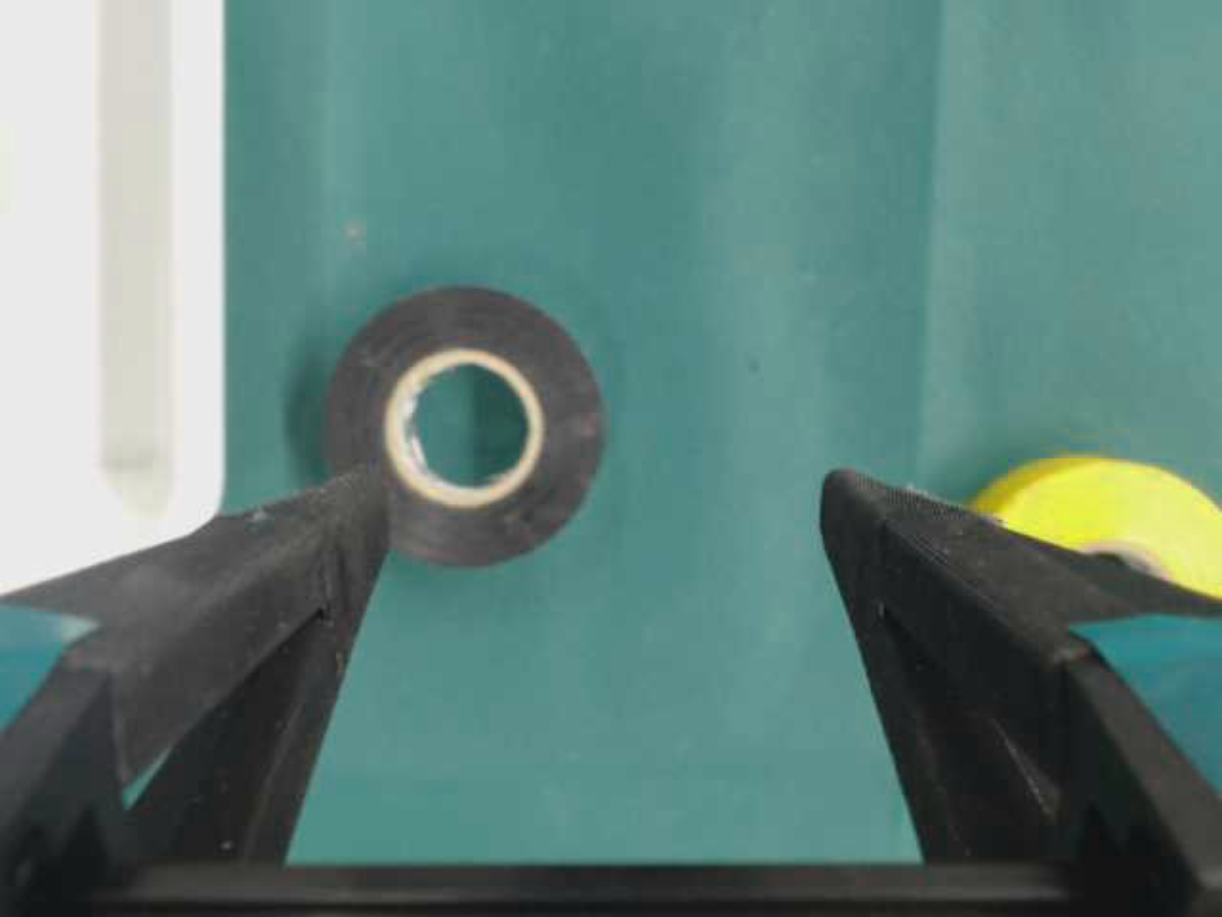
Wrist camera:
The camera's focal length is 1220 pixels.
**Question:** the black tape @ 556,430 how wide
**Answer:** 6.5 cm

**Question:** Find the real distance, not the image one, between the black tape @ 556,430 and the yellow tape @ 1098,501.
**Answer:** 13.1 cm

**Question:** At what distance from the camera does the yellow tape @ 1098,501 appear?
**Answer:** 29.0 cm

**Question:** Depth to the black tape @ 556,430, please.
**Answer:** 28.5 cm

